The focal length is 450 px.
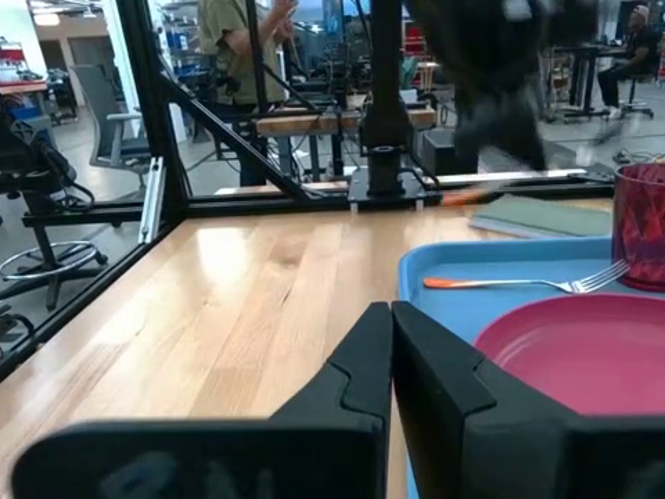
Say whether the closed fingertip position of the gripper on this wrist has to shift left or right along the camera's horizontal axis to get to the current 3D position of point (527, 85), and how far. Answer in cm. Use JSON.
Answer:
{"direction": "right", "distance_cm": 10.9}

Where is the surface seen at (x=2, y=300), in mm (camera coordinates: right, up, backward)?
(-1525, -234, -2131)

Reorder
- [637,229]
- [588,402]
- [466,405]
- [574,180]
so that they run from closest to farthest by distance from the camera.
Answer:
1. [466,405]
2. [588,402]
3. [637,229]
4. [574,180]

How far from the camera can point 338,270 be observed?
0.536 m

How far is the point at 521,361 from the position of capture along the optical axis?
335 millimetres

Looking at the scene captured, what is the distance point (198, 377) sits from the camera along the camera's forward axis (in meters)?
0.374

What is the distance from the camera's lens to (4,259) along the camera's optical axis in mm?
2626

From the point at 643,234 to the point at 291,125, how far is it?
57.38 inches

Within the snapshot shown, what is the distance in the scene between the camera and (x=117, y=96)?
3317 millimetres

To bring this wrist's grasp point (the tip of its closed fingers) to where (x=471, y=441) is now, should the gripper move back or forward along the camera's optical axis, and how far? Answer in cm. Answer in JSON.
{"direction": "back", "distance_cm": 5.3}

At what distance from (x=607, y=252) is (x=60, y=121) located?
16.273 feet

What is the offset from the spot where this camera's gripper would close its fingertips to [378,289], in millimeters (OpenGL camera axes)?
(35, -25, -377)

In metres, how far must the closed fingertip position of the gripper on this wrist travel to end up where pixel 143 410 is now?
0.300

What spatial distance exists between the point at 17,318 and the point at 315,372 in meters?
0.304

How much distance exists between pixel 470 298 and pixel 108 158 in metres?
3.276

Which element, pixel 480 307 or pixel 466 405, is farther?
pixel 480 307

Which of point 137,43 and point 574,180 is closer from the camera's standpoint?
point 137,43

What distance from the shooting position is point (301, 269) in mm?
549

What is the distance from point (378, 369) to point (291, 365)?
0.318 m

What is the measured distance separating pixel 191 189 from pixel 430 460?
2.668 feet

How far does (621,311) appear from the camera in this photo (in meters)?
0.359

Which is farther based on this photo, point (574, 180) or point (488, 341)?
point (574, 180)

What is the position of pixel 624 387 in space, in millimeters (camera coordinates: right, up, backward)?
(212, -100, -313)

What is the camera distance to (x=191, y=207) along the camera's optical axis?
30.46 inches

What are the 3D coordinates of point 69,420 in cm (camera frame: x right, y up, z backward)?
(-19.4, -12.7, -33.9)

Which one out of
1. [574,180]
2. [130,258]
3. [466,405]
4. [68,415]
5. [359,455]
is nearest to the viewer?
[359,455]

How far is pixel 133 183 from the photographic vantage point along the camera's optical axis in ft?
10.512
